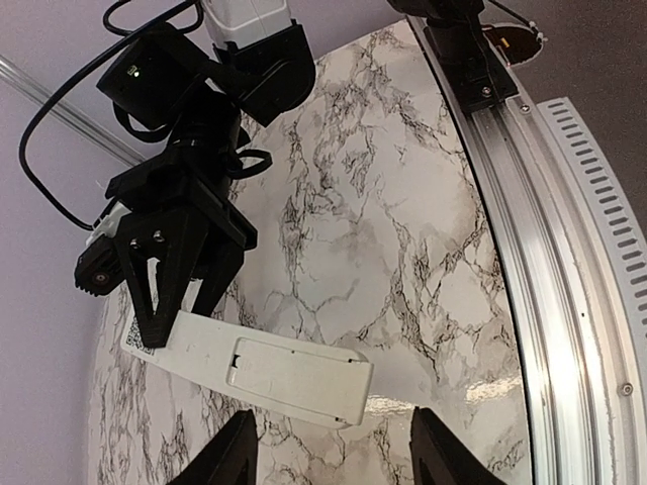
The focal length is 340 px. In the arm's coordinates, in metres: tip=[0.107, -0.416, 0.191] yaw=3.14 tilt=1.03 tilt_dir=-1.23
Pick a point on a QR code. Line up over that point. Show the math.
QR code: at (133, 338)
Going straight down, the gripper lands at: (449, 418)
Offset right in the image ≈ -0.137 m
Offset up in the image ≈ 0.043 m
Image right, in the arm's axes = (cos(yaw), sin(yaw)) = (cos(3.14), sin(3.14)) = (-1.000, 0.002)
Image up, in the arm's axes = (-sin(yaw), cos(yaw)) = (-0.002, -1.000)
Move = offset right × image right + offset up × image up = -0.137 × (-1.000, 0.002) + 0.043 × (-0.002, -1.000) = (0.137, -0.043) m
New position = tip + move = (0.107, -0.416) + (0.137, -0.043) = (0.244, -0.459) m
Length of the move = √(0.137² + (-0.043)²) = 0.144 m
Lined up before moving (within 0.02 m)? 0.144 ≥ 0.02, so no
